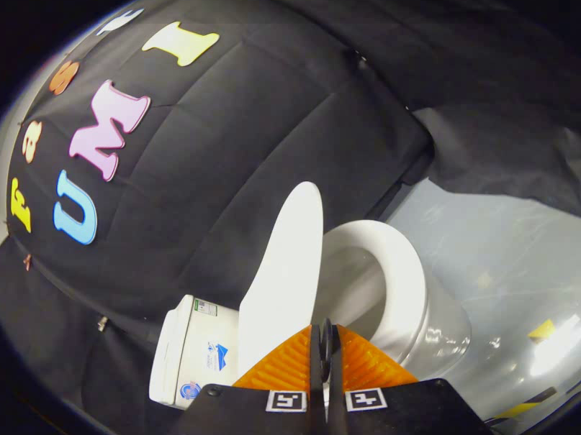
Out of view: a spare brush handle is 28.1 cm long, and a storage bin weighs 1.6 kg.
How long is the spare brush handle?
28.1 cm
Can you tell how far the black cloth wall near (260,109) is from the camera? (Unit: cm)
Measured from the camera, the black cloth wall near (260,109) is 68.6 centimetres away.
As seen in the photo, which lies farther from the camera: the tank near (195,351) or point (384,179)?
Of the tank near (195,351) and point (384,179), the more remote from the camera is point (384,179).
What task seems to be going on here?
Working at a toilet, perhaps moving its lid
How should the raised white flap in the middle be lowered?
Slowly and gently, without letting it slam
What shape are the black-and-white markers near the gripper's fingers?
Square
